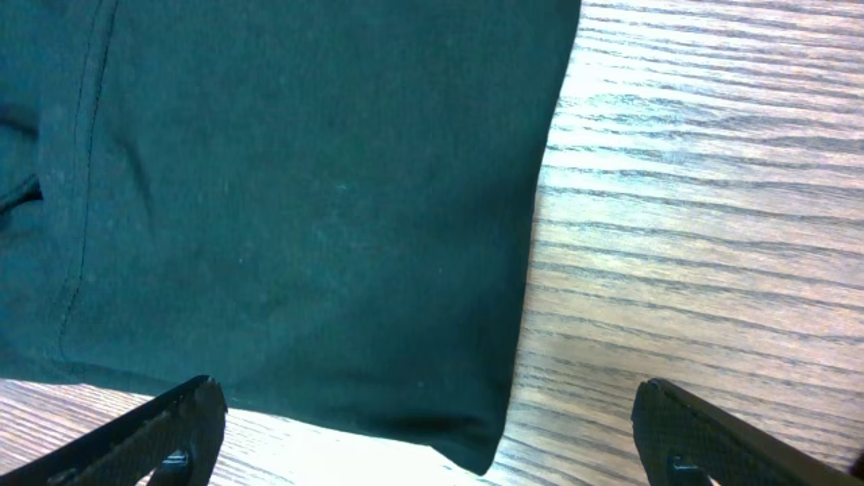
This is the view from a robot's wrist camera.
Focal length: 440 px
Operator: find the forward offset of the black fabric at (280, 150) from the fingertips along the approach axis
Reply in plain English.
Robot: In the gripper's forward direction, the gap from the tips to the black fabric at (280, 150) measures 12 cm.
Operator: I'm trying to aim at the black fabric at (280, 150) — tell me the sideways and up/down shift. Reply in plain English.
Robot: Aiming the tool tip at the black fabric at (280, 150) without moving forward requires 6 cm to the left and 3 cm up.
